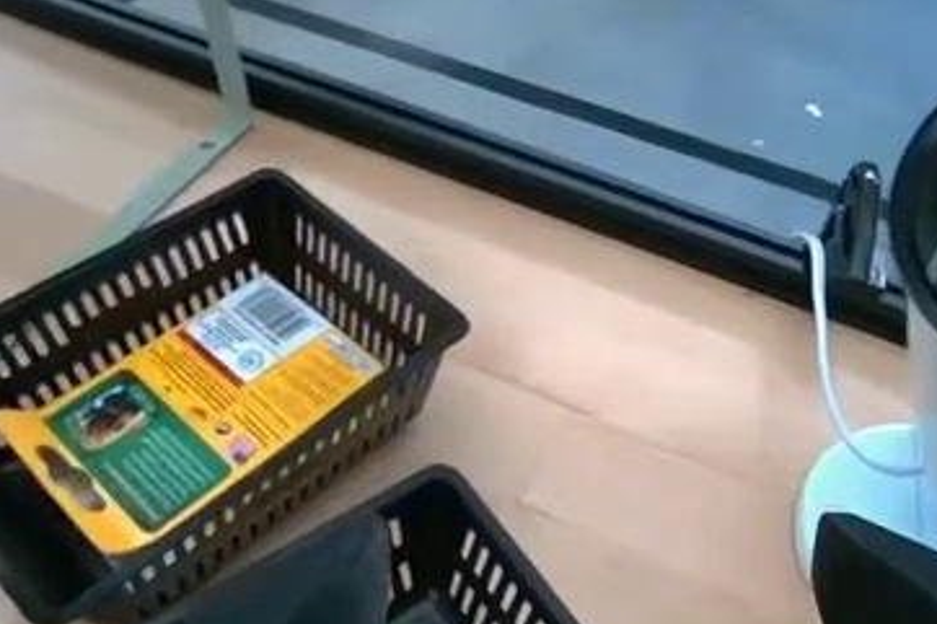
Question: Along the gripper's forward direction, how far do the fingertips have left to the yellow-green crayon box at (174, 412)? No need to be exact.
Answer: 18 centimetres

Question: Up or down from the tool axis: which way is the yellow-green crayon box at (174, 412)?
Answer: down

